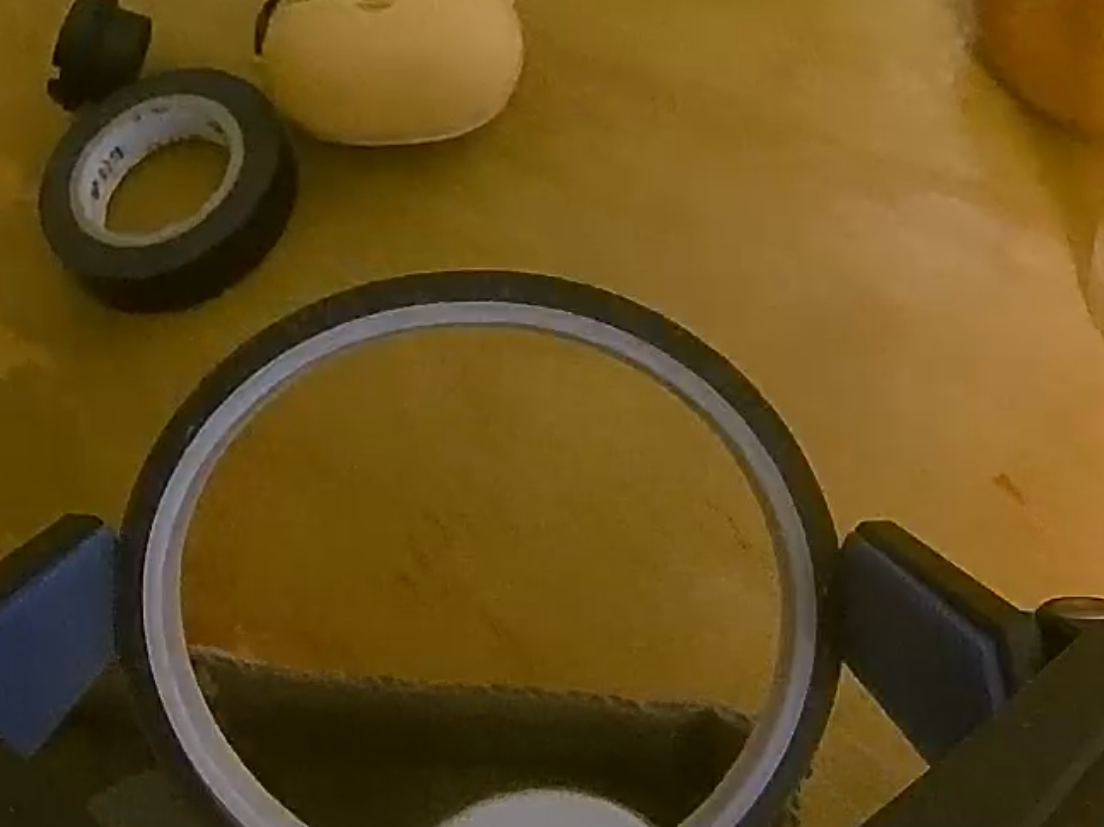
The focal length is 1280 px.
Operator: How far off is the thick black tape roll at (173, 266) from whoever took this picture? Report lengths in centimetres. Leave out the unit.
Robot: 32.9
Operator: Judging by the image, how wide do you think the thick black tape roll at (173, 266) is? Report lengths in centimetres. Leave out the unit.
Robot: 7.3
